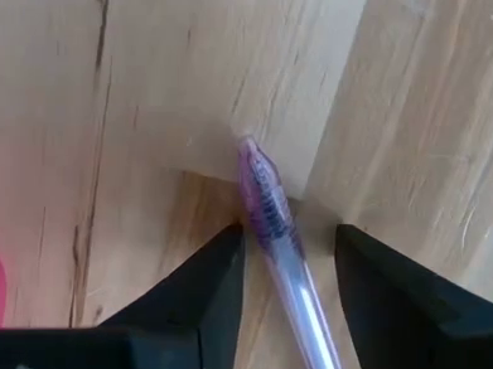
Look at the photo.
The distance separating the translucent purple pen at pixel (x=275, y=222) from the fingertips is 1.1 centimetres.
